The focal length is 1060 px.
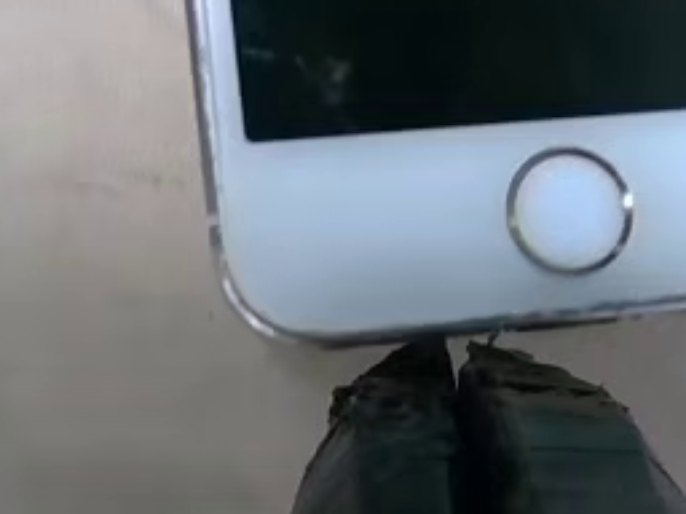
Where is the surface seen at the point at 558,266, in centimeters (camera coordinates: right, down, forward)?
(1.9, 0.1, 9.2)

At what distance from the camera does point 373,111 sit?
90mm

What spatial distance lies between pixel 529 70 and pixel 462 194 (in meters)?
0.01

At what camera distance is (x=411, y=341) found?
92mm

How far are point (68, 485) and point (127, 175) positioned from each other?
30mm

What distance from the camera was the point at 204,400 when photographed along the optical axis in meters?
0.10

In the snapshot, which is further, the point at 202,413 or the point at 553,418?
the point at 202,413

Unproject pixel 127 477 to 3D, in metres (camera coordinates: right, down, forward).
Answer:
(-0.020, 0.021, 0.098)

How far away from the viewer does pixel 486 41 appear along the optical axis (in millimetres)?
91

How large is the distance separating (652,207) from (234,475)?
45mm

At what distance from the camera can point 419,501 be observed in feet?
0.22

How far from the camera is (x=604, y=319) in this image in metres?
0.10

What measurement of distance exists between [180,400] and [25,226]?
0.86 inches

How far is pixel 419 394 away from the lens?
0.08 m

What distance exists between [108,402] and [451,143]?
4.0 centimetres

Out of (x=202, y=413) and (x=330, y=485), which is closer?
(x=330, y=485)

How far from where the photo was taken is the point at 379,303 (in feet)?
0.29

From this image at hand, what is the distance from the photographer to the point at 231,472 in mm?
98

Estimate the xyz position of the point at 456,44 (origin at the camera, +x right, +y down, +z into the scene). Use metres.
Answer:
(0.010, -0.018, 0.091)

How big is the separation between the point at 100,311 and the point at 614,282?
47mm

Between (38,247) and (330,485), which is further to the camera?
(38,247)
